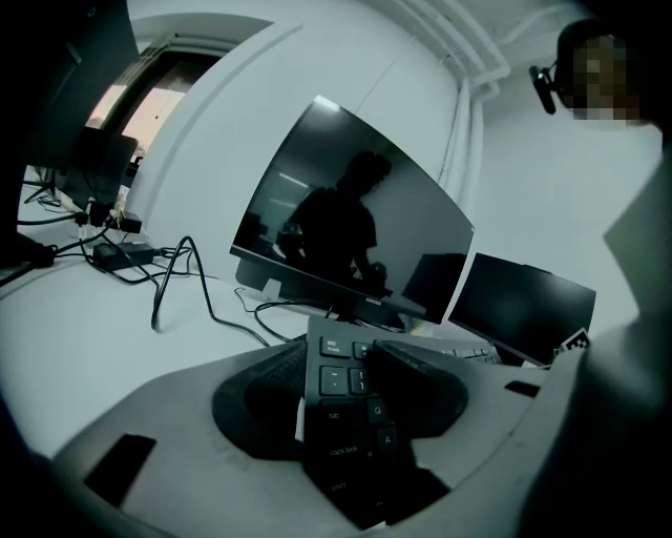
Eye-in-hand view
What's the 3D distance the keyboard seen at <348, 384> to point <227, 211> in centimetres? Return JSON.
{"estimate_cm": 50.4}
What's the 3D distance point <361, 142> to point <216, 310> in centimetres? Return JSON.
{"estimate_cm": 42.7}
What's the 3D distance point <253, 176> to point <460, 193> in centimetres? Return JSON.
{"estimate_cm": 104.5}
What's the 3D distance point <444, 171> to point <233, 272> in centimetres? Return JSON.
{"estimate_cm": 100.9}
